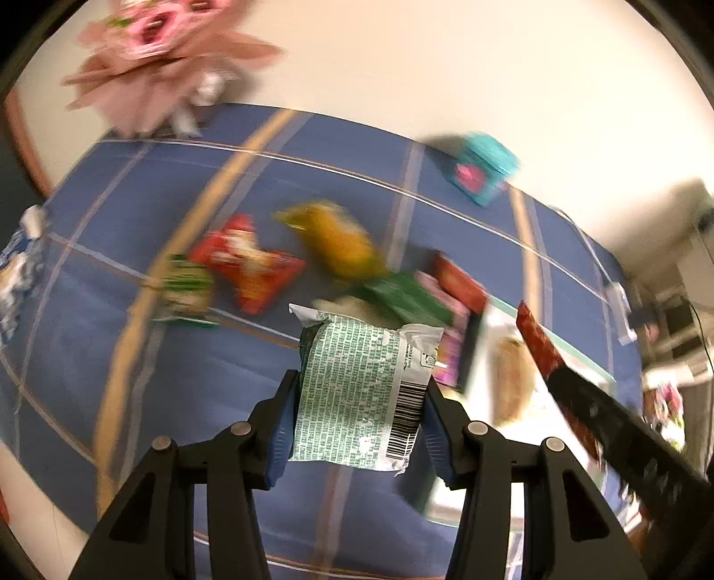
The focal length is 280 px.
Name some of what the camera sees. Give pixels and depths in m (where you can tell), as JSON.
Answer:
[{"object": "blue-and-white wrapper", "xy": [18, 272]}, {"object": "red bag", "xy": [248, 263], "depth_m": 0.220}, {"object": "yellow packet", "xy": [342, 239], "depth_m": 0.247}, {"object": "small green packet", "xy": [188, 286], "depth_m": 0.219}, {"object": "blue checked tablecloth", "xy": [134, 357], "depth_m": 0.198}, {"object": "green flat pack", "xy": [406, 297], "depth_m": 0.224}]

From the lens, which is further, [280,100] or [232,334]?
[280,100]

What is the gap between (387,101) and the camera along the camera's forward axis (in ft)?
1.16

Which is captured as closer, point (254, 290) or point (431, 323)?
point (431, 323)

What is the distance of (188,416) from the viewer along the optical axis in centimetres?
19.4

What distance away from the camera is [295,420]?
3.83 inches

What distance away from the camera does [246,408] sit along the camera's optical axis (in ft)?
0.69

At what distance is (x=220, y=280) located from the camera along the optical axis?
246 millimetres

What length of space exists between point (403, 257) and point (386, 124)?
27.1 centimetres

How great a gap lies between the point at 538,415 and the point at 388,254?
0.861ft

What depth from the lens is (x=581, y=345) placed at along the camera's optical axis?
12.26 inches

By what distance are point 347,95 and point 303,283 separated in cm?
34.0

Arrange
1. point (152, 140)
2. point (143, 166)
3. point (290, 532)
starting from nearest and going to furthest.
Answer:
point (290, 532) < point (143, 166) < point (152, 140)

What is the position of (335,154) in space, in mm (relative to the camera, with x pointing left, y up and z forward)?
(29, 215, 347)

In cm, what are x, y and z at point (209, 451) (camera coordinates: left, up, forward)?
(4.4, -4.4, 6.6)

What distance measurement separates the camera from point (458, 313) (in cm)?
25.6

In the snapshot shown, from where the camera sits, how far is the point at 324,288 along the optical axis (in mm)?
266

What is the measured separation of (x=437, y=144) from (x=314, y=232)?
12.49 inches
